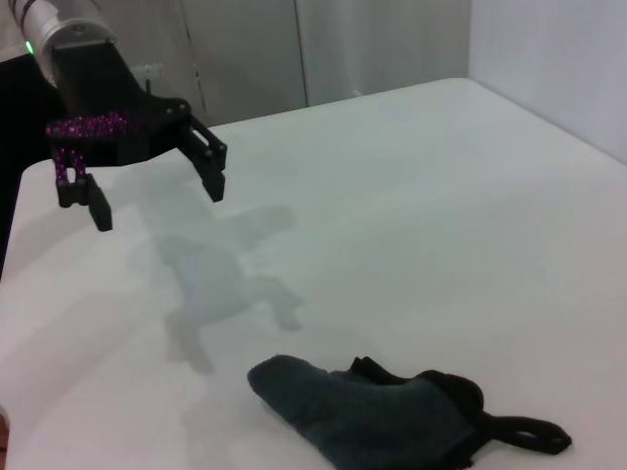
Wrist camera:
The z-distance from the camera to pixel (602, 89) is 612 millimeters.
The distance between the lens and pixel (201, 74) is 1909 millimeters.
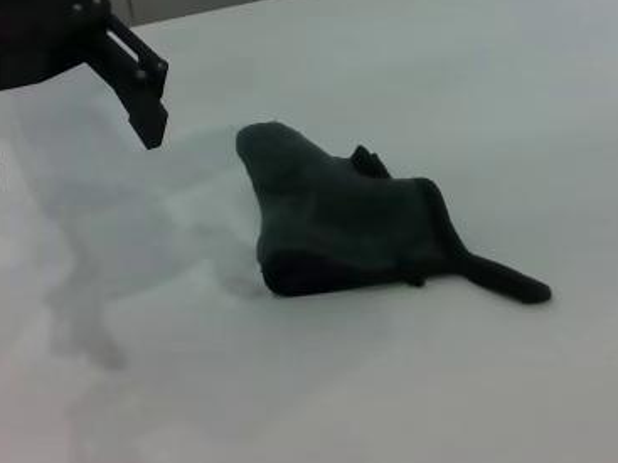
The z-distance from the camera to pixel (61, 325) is 461 millimeters.
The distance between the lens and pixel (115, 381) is 427 millimeters.
